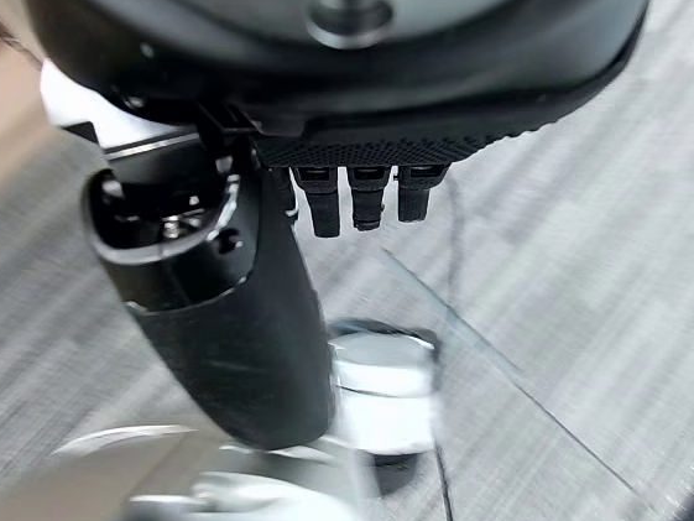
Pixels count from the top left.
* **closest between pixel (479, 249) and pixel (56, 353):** pixel (56, 353)
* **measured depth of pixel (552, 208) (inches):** 25.4
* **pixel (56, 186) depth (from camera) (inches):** 21.1
